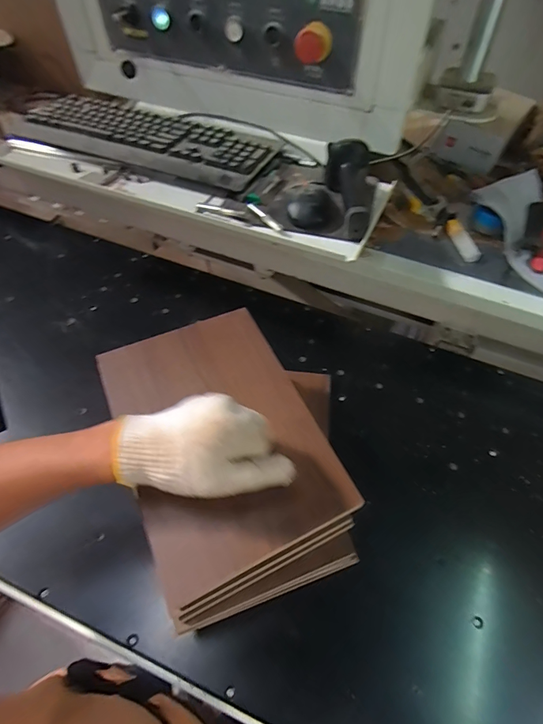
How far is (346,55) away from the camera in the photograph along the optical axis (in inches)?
21.86

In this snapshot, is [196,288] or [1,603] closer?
[196,288]

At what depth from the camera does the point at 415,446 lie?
60.0cm

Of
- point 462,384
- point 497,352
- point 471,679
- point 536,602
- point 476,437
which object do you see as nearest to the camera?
point 471,679

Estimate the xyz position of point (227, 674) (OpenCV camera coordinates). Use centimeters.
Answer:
(-5.1, 37.1, 46.2)

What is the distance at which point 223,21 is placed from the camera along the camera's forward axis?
0.584 metres

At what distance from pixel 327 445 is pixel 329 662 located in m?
0.279

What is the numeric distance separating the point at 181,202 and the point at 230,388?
31.2 centimetres

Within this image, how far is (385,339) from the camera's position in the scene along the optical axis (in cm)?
73.7

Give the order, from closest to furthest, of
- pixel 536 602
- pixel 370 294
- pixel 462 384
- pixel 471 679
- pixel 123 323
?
pixel 471 679
pixel 536 602
pixel 462 384
pixel 123 323
pixel 370 294

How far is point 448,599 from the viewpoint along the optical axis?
1.587 feet

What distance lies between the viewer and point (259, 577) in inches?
15.95

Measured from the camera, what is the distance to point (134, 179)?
0.647m

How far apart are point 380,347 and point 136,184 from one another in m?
0.501

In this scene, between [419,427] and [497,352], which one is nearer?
[419,427]

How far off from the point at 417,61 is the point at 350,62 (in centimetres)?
9.3

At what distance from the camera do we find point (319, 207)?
1.767 ft

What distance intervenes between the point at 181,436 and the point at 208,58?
657mm

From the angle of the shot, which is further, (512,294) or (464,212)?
(464,212)

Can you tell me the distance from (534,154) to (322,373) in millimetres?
604

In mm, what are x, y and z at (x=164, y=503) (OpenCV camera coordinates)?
(-106, 142, 396)

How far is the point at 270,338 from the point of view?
28.70 inches

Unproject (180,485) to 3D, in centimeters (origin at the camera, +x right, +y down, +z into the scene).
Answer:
(-7.7, 10.5, 33.5)
